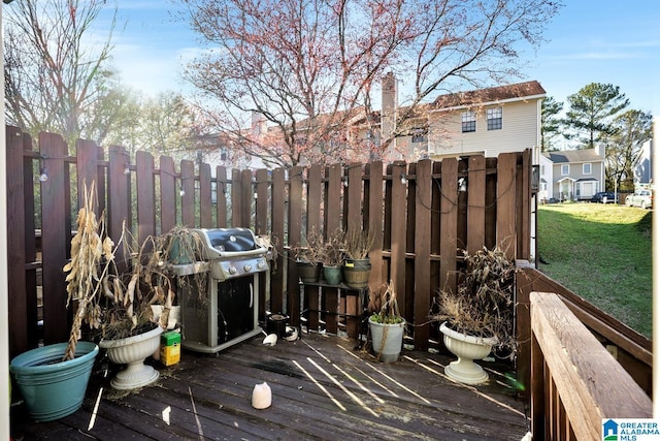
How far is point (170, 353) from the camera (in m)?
3.016
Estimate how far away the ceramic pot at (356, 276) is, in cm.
339.6
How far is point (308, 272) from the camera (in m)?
3.666
